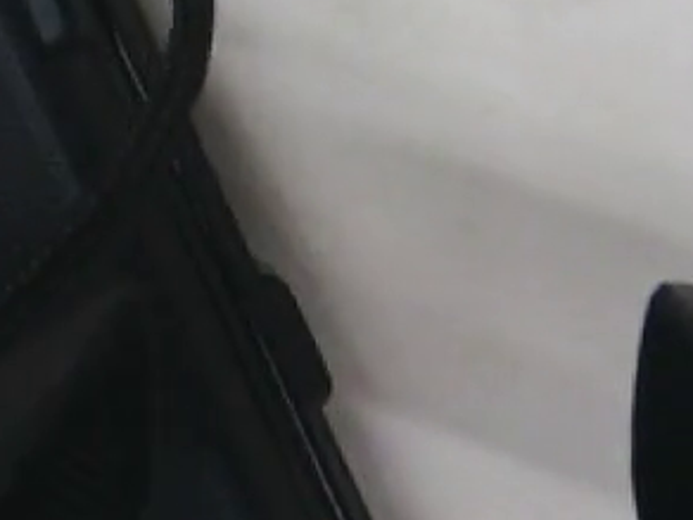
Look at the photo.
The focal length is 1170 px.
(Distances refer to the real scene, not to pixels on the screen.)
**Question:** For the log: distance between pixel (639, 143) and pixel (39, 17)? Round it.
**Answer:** It's about 12cm.

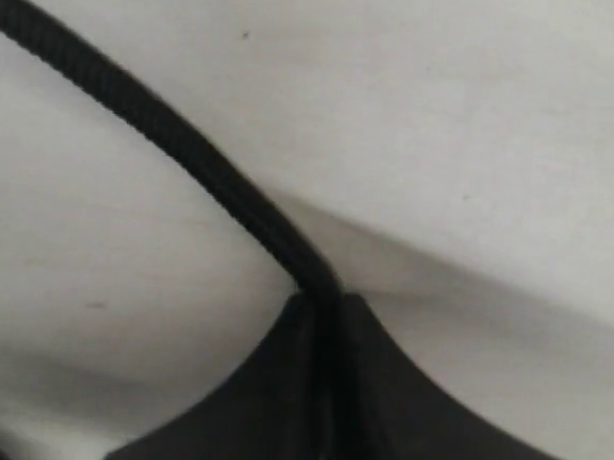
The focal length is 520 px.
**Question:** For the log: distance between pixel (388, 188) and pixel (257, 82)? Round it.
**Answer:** It's about 4cm.

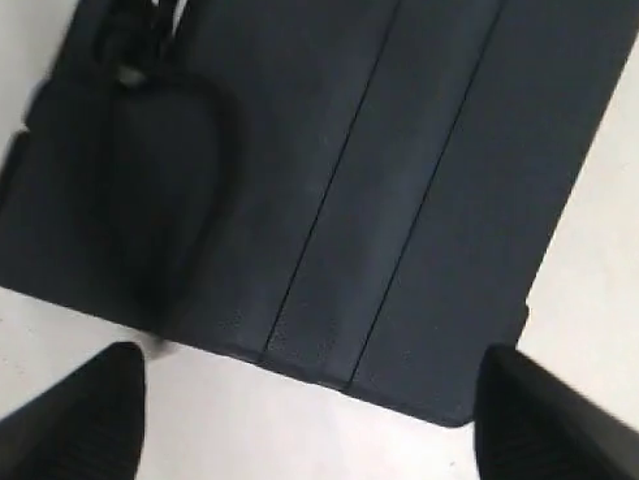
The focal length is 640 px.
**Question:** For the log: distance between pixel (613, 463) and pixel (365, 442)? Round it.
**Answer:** It's about 27cm.

